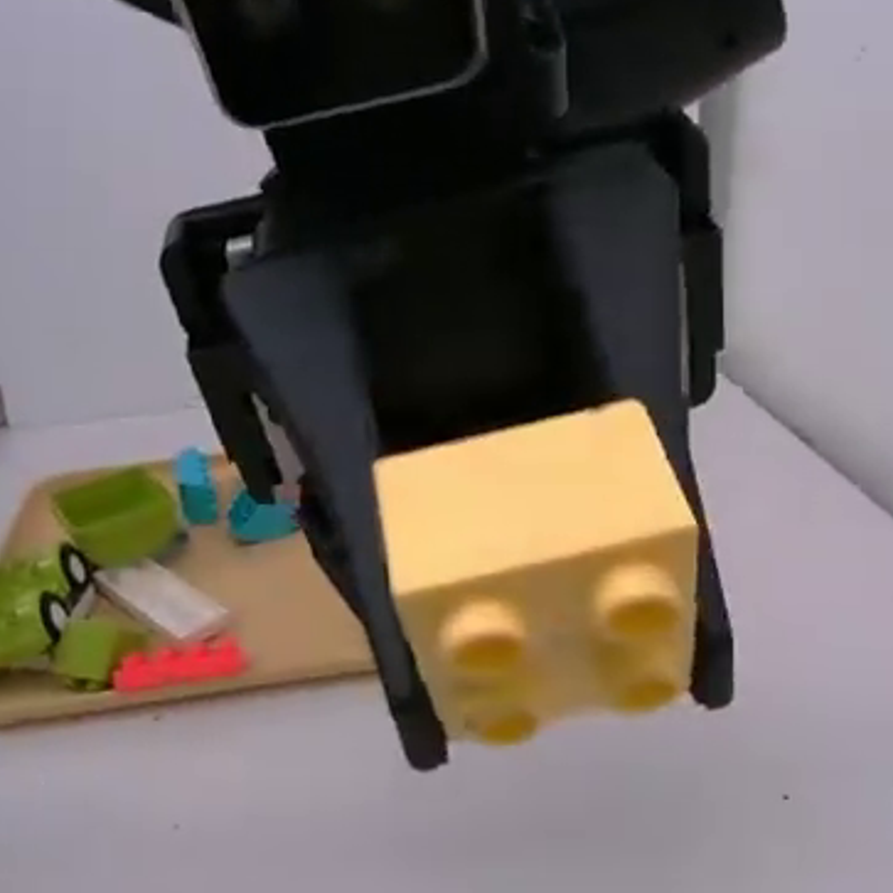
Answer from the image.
What's the block's width (inches)?
Answer: 1.3 inches
